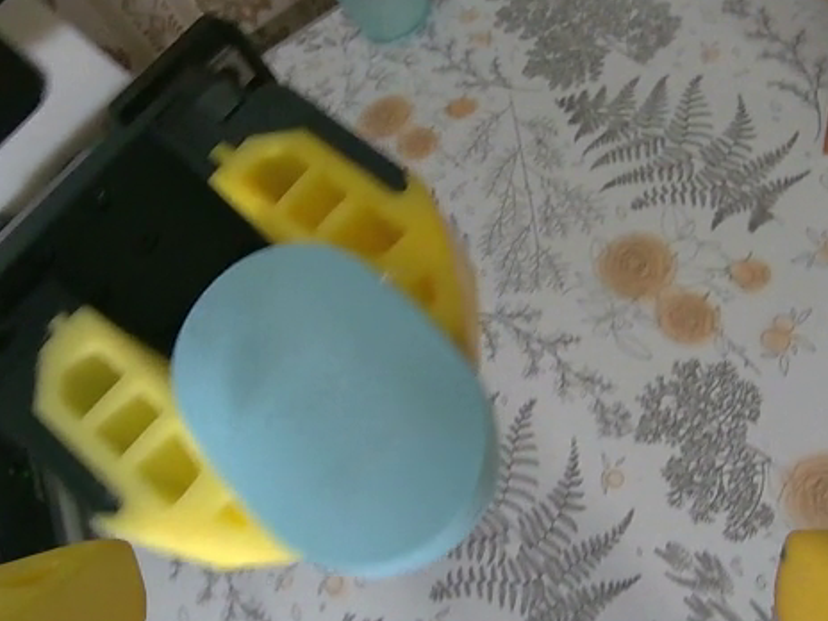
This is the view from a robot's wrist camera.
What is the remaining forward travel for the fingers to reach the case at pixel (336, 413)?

0.018 meters

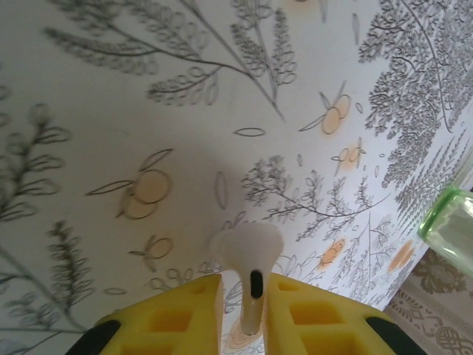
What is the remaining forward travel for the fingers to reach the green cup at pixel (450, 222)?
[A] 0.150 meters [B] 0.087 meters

[A] 0.150 meters

